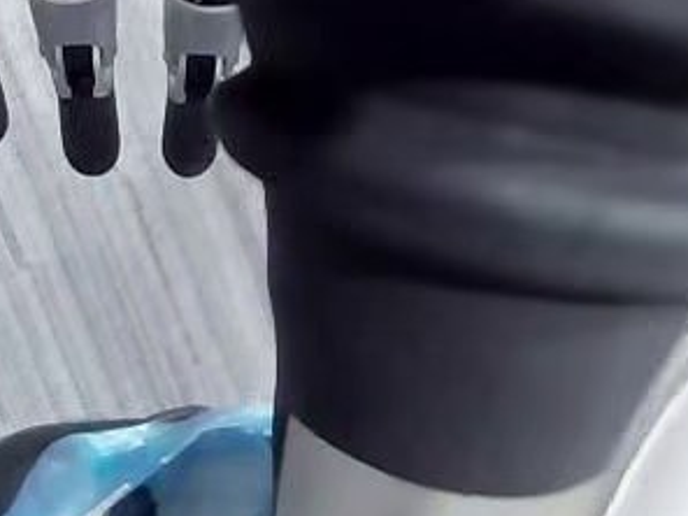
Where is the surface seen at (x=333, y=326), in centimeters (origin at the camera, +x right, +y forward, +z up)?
(-0.1, 6.2, -0.6)

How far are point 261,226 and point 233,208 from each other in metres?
0.042

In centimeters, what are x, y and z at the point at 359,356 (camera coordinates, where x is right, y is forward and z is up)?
(0.1, 6.3, -0.9)

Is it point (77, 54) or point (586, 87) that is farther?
point (77, 54)

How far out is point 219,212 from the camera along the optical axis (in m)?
0.722

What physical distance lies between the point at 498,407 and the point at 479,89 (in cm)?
2.8

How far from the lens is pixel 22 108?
1.903ft

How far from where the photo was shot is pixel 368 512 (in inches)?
2.78

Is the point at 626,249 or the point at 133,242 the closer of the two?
the point at 626,249

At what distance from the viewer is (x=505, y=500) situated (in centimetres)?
7.2

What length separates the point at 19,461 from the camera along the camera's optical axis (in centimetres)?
52.7

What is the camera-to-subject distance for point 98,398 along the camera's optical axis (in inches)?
23.93

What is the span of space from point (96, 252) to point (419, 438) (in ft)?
1.972

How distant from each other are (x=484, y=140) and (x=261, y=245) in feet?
2.337

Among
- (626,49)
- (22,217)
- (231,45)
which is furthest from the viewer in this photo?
(22,217)

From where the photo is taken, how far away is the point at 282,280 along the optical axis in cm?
6.5

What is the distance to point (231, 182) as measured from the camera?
73.8 centimetres

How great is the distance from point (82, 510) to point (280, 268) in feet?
1.120

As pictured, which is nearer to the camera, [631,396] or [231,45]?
[631,396]

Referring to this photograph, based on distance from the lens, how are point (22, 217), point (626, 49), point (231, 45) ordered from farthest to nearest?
point (22, 217) > point (231, 45) > point (626, 49)

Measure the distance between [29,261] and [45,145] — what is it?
0.106m

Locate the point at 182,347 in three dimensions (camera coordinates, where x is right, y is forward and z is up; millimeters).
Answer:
(-160, 676, -88)

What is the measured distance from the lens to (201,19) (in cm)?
13.2
